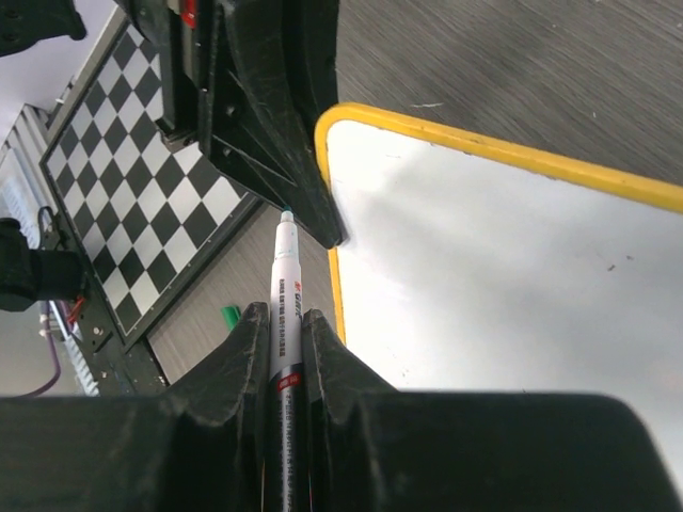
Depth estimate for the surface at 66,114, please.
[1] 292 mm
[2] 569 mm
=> 2
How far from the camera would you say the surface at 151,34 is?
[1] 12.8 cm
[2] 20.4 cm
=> 2
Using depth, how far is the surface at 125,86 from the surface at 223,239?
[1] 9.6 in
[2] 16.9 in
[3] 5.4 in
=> 1
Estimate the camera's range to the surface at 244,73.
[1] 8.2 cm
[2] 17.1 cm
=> 2
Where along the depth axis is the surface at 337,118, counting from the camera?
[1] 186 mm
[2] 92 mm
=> 1
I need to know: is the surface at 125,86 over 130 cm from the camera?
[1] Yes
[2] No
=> 2
